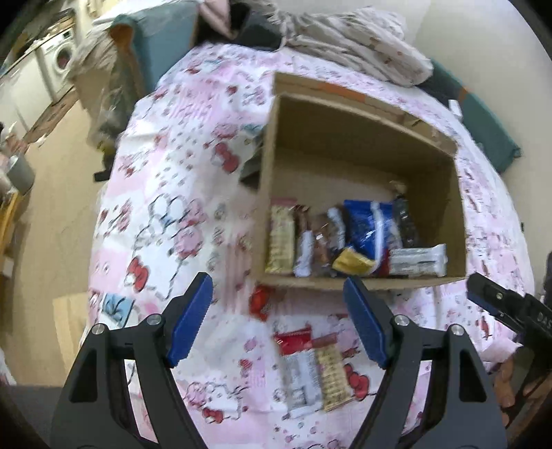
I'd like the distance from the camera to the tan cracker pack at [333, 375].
19.0cm.

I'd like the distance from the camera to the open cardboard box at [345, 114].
20.7cm.

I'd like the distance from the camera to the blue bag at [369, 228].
24.8cm.

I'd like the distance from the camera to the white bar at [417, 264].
23.5cm.

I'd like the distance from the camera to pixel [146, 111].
33.3cm.

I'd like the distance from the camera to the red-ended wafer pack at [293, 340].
20.8cm.

